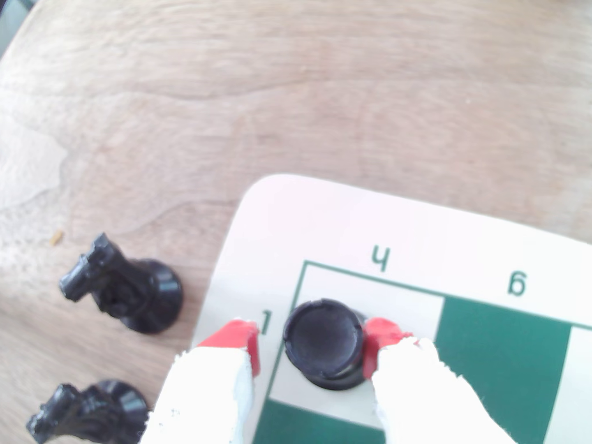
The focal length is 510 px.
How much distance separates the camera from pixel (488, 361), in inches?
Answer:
around 5in
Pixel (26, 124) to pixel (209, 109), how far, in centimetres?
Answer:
around 8cm
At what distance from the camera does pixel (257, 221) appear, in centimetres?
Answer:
around 14cm
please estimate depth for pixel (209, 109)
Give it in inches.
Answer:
around 6in
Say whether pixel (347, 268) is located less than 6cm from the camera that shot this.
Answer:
no
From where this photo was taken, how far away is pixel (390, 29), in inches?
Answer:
around 6in
